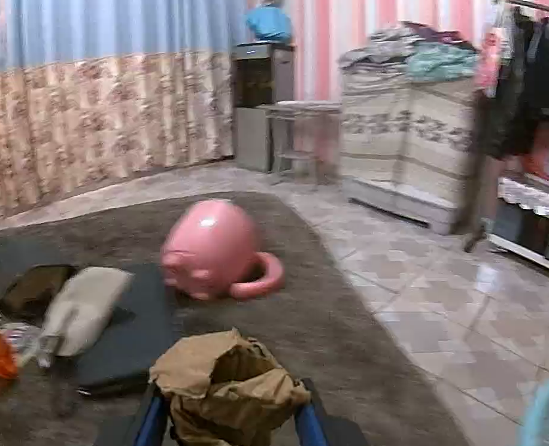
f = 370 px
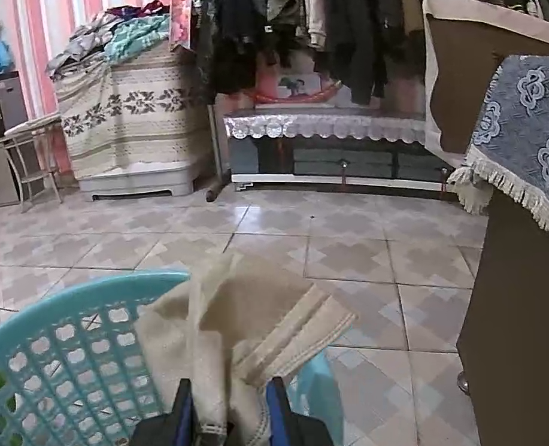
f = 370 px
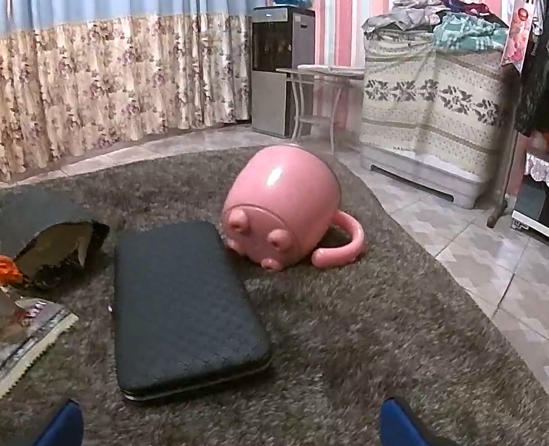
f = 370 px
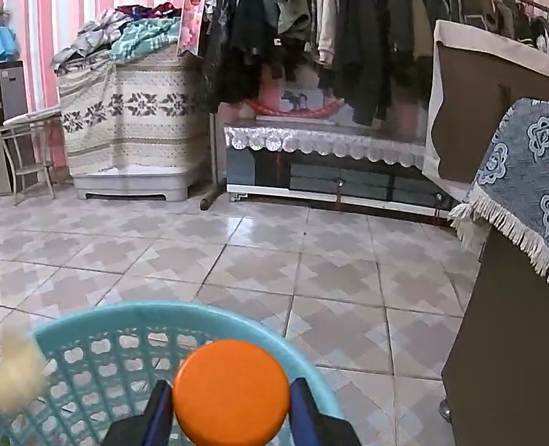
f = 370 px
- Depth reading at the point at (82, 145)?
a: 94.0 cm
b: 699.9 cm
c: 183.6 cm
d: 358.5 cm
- c
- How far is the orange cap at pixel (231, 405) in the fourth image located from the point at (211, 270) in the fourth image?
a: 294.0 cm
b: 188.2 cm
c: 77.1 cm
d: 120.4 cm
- d
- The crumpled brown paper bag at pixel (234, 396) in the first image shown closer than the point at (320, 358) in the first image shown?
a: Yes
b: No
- a
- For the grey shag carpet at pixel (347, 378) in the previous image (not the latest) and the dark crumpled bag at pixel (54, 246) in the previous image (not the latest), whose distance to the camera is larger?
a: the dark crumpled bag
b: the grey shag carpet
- a
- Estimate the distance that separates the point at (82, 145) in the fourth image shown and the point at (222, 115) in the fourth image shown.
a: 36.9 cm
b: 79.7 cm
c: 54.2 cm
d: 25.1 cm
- b
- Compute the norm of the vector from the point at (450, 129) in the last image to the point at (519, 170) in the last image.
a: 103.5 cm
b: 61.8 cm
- a
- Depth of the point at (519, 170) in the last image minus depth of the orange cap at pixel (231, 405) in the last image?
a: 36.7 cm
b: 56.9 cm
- a
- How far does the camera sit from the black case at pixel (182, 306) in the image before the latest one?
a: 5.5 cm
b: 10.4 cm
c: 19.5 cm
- c
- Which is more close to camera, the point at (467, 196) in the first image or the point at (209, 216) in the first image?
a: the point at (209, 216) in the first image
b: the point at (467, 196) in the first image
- a
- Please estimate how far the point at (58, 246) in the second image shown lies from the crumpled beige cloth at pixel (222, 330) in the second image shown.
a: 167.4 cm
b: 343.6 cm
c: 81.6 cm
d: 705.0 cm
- a
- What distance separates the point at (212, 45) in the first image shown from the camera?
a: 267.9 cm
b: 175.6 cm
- a
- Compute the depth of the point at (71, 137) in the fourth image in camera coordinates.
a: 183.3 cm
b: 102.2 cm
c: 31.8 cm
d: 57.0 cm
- a
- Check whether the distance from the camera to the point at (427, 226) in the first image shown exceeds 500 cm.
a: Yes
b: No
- b
